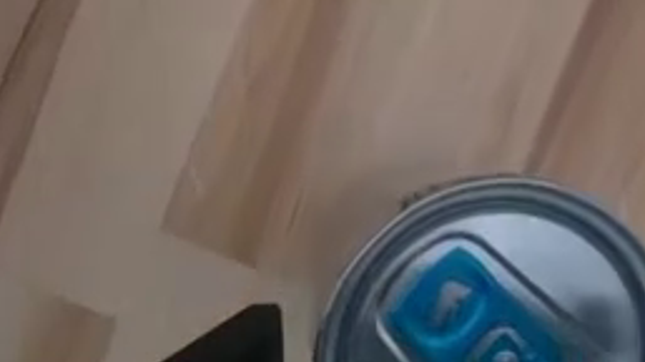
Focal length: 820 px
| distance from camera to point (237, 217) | 24.2 centimeters |
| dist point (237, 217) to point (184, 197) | 1.6 centimeters |
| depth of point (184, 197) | 24.2 centimeters |
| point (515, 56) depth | 24.2 centimeters |
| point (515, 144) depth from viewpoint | 24.2 centimeters |
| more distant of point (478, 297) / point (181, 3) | point (181, 3) |
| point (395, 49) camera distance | 24.1 centimeters |
